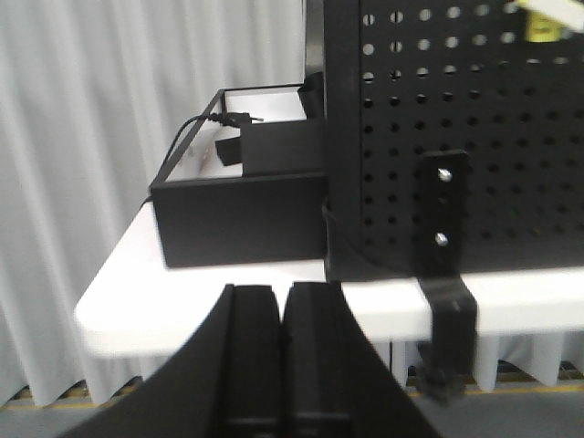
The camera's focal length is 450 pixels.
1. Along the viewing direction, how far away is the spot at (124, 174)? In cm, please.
107.6
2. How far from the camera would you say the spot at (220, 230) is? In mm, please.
347
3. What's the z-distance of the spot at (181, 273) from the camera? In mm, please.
357
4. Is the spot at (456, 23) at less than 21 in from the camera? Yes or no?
Yes
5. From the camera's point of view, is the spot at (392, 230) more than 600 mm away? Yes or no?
No
